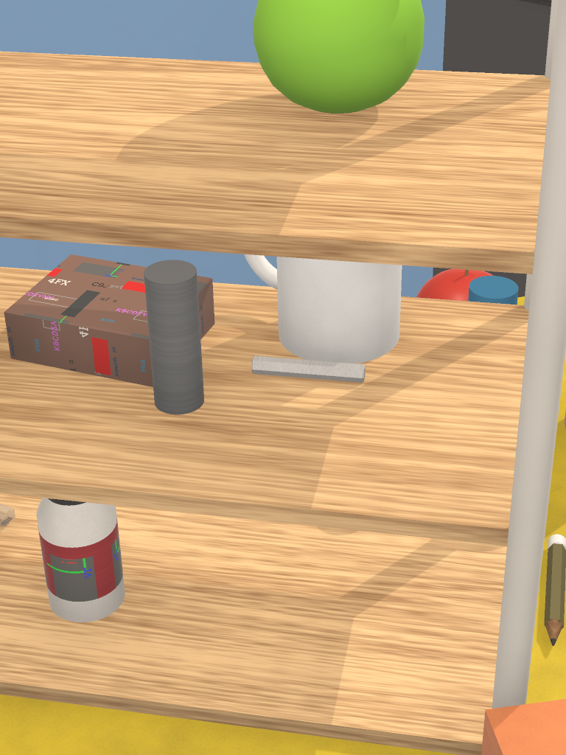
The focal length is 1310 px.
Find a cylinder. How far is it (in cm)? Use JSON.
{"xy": [175, 336], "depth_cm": 62.6}
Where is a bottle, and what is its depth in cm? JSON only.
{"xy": [81, 558], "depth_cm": 69.4}
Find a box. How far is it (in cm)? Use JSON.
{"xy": [91, 320], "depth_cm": 67.2}
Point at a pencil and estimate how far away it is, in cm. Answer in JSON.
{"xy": [555, 587], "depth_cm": 73.5}
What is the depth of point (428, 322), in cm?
72.4
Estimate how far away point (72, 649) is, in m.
0.700
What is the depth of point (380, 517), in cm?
57.8
